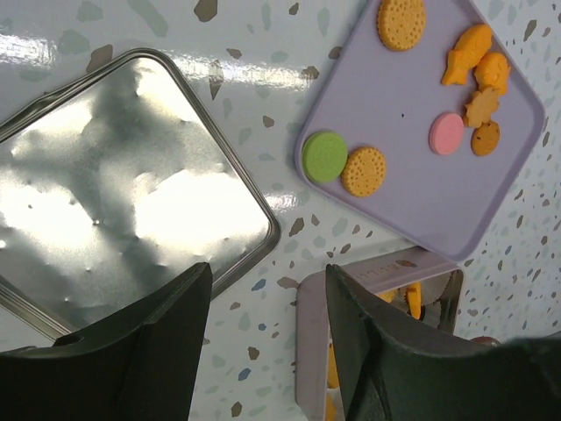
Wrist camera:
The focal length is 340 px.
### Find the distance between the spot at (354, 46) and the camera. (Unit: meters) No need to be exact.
0.29 meters

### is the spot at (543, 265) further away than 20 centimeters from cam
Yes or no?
Yes

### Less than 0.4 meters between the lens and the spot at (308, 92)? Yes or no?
Yes

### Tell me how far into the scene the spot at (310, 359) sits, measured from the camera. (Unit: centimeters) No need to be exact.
34 centimeters

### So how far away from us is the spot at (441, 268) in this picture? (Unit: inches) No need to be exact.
14 inches

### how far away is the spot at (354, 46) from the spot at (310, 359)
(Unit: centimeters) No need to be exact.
30 centimeters

